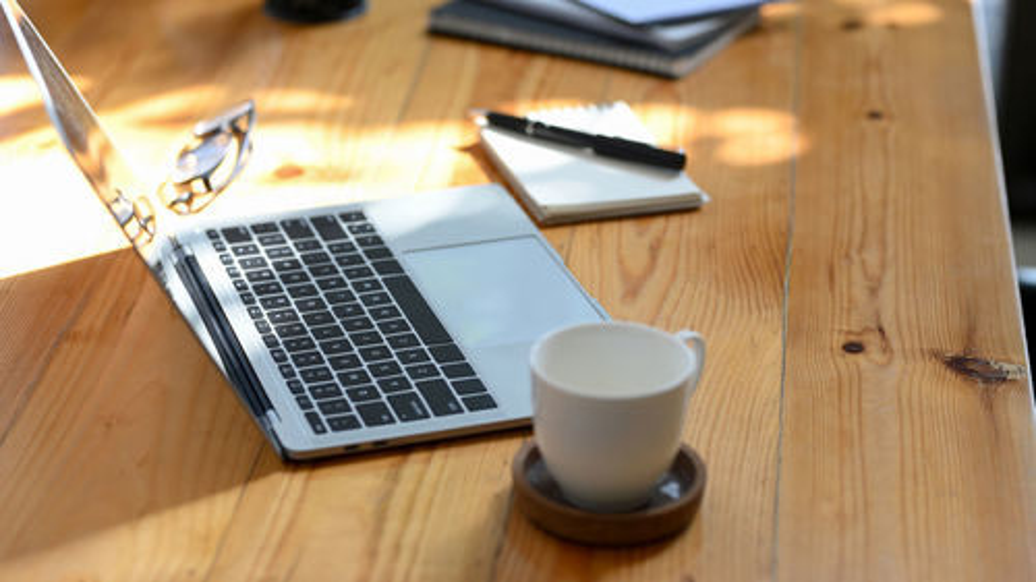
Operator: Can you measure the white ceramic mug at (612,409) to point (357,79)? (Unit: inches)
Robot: ~25.4in
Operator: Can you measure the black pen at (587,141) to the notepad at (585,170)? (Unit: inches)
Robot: ~1.3in
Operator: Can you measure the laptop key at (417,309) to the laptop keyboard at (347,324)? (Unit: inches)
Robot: ~1.8in
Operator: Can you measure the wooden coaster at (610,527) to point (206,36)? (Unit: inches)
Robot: ~30.3in
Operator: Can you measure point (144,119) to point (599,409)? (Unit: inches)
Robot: ~24.4in
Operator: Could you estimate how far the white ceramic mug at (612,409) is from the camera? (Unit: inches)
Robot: Around 36.7in.
